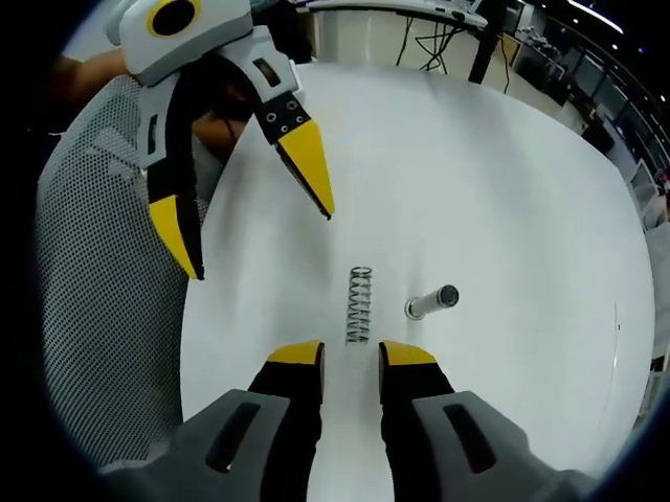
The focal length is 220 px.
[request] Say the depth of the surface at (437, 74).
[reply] 11.7in
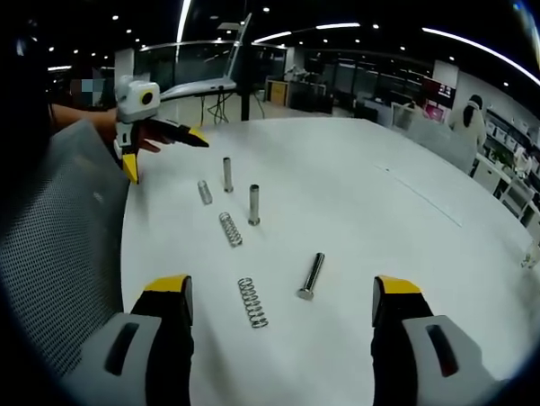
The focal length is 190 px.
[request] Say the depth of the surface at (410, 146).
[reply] 27.3in
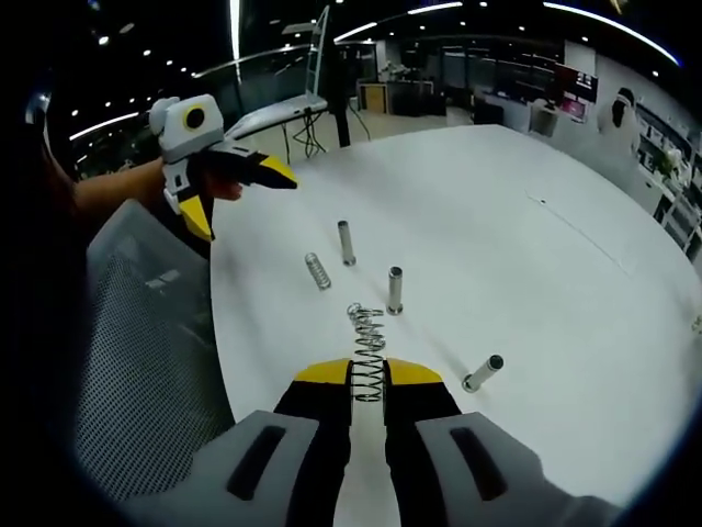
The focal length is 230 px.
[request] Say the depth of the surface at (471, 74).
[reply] 130.0in
